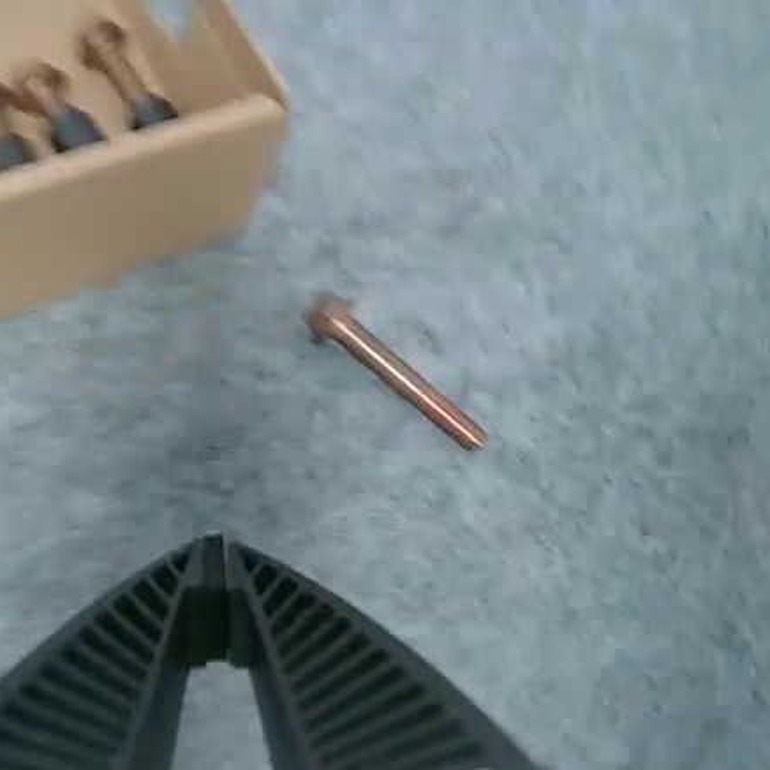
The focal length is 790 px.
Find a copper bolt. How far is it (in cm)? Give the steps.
Position in the image: (330, 318)
Endpoints: (313, 307), (484, 431)
Span in the image = √((484 − 313)² + (431 − 307)²) = 211 px
Physical span ≈ 7.5 cm
Depth = focal length × physical span ÷ span in the image = 790 × 7.5 ÷ 211 = 28.1 cm
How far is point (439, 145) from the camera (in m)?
0.332
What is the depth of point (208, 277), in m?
0.289
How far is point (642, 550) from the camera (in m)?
0.286
